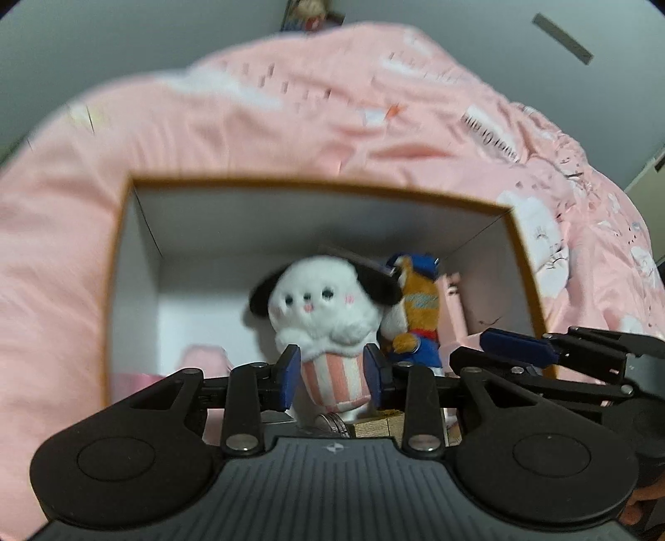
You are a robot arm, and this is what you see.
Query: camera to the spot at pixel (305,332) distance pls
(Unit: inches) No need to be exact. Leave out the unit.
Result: 8
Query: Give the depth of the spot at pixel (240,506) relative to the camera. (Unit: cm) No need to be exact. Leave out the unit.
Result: 4
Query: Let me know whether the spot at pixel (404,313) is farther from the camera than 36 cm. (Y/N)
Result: N
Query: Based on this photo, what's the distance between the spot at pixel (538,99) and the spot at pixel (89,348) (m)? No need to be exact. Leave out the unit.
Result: 2.25
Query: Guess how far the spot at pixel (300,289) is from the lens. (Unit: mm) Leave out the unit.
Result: 209
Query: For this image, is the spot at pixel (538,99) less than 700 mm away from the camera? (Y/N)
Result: N
